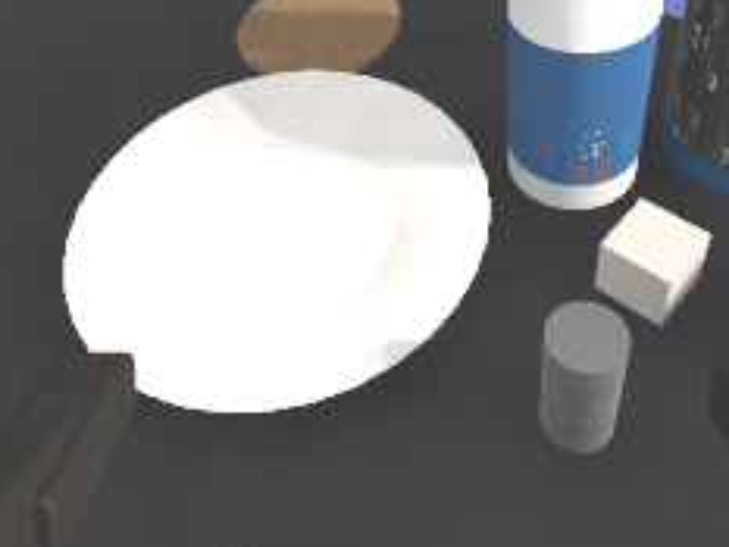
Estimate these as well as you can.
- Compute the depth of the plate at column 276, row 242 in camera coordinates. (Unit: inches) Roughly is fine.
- 13 inches
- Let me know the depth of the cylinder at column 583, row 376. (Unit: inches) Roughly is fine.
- 9 inches
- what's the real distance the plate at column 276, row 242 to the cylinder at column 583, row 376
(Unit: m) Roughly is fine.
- 0.15 meters
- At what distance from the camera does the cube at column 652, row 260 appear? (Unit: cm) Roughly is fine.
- 28 centimeters
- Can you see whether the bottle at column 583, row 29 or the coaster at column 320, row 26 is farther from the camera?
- the coaster
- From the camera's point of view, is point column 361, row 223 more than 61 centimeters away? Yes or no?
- no
